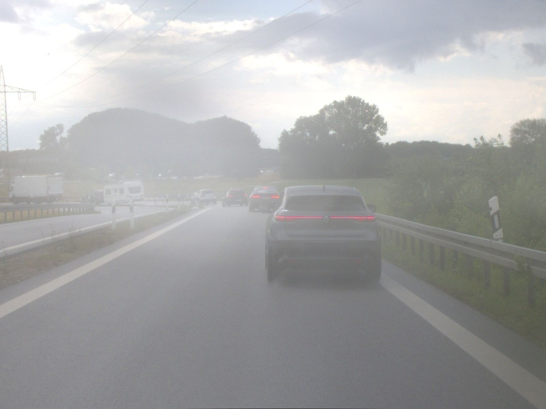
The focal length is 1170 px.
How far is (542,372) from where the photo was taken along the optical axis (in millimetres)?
9466

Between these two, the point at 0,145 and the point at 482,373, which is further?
the point at 0,145

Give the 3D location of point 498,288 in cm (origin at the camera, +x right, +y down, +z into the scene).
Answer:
(304, 113, 1578)

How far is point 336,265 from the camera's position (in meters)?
16.8

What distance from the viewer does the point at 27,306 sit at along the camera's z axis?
14.6 meters

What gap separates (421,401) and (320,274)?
8558 mm

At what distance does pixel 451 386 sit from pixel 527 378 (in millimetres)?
740

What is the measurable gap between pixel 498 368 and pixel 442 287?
25.4 feet

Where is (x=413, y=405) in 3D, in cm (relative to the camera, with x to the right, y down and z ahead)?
(97, 138, 807)

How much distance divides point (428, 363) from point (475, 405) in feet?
6.26

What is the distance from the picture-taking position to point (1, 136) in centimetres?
1523

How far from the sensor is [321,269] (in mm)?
16834

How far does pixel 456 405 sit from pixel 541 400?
64cm

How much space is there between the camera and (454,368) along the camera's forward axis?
9785mm

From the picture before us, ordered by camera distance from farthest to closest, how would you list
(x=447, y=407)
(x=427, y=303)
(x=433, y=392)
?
(x=427, y=303) → (x=433, y=392) → (x=447, y=407)

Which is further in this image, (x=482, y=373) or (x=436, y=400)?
(x=482, y=373)

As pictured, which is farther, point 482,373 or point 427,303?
point 427,303

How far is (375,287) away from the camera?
1680 centimetres

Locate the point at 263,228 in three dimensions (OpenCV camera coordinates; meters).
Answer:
(-0.13, 0.35, 16.68)

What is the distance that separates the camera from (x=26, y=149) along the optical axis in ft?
50.0

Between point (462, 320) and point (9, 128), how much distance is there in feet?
20.8

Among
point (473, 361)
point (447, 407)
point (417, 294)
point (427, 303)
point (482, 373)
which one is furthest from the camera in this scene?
point (417, 294)

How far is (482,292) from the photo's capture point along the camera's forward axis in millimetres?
15801
